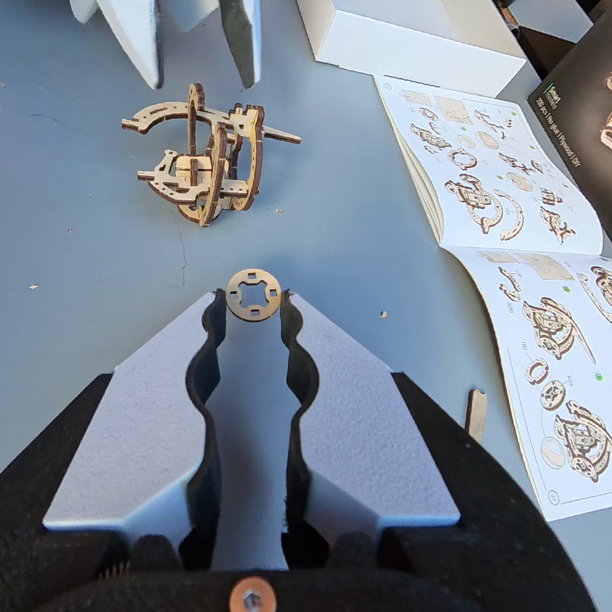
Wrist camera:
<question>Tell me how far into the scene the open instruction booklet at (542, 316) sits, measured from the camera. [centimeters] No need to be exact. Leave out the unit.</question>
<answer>23</answer>
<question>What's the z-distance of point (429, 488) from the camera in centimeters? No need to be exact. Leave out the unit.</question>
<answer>7</answer>
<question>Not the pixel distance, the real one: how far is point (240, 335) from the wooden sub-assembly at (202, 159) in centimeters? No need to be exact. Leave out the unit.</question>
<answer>8</answer>
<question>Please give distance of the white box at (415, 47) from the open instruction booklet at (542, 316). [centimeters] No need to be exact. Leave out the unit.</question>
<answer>21</answer>
